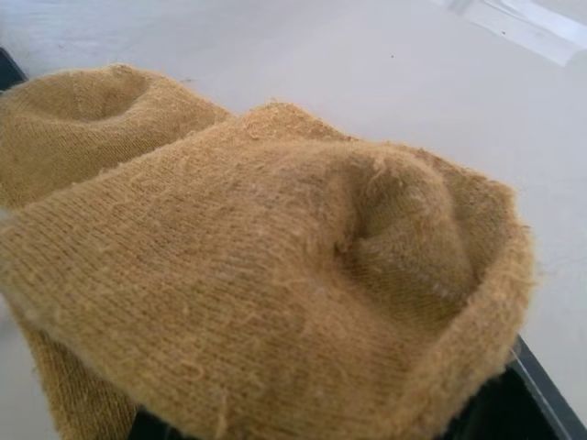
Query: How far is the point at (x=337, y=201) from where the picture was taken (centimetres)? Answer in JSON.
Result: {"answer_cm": 6.5}
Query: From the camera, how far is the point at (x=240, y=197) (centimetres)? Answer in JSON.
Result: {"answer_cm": 6.2}
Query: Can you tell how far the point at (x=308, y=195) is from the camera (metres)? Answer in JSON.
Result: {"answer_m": 0.062}
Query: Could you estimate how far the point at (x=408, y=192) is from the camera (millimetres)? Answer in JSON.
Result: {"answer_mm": 66}
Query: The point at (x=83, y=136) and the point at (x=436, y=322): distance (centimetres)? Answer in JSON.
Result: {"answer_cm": 9.6}
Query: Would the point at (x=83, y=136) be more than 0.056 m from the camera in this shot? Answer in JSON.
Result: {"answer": true}
